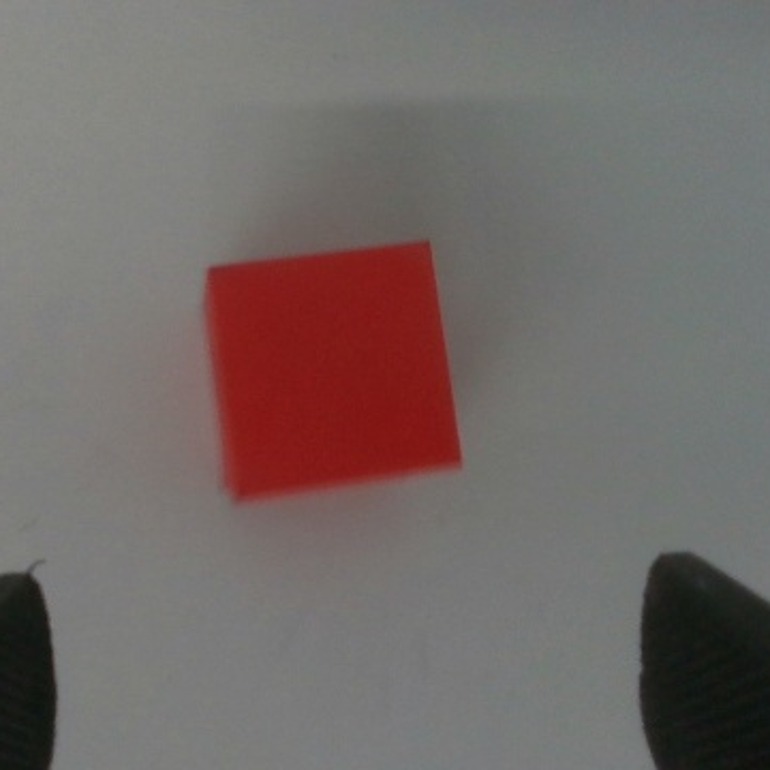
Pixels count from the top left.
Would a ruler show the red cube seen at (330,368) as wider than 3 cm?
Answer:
Yes
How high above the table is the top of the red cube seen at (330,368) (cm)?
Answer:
About 5.1 cm
